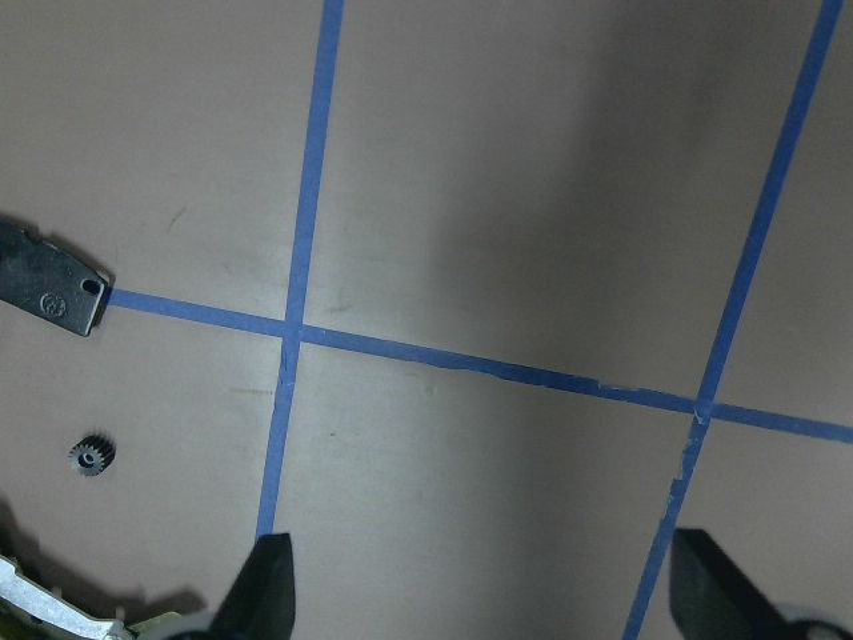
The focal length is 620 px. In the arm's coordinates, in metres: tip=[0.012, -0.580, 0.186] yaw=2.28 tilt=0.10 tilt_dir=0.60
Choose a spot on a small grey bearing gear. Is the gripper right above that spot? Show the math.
Small grey bearing gear: at (93, 454)
Spot straight below the gripper: (457, 350)
Error right in the image ≈ -0.213 m
Error up in the image ≈ -0.057 m
Image right, in the arm's axes = (cos(yaw), sin(yaw)) = (cos(2.28), sin(2.28)) = (-0.651, 0.759)
Image up, in the arm's axes = (-sin(yaw), cos(yaw)) = (-0.759, -0.651)
Move = error right × image right + error up × image up = -0.213 × (-0.651, 0.759) + (-0.057) × (-0.759, -0.651) = (0.182, -0.125) m
Goal = tip + move = (0.012, -0.580) + (0.182, -0.125) = (0.194, -0.705) m
Distance to move = √(0.182² + (-0.125)²) = 0.221 m
Lined up (within 0.02 m)? 0.221 ≥ 0.02, so no
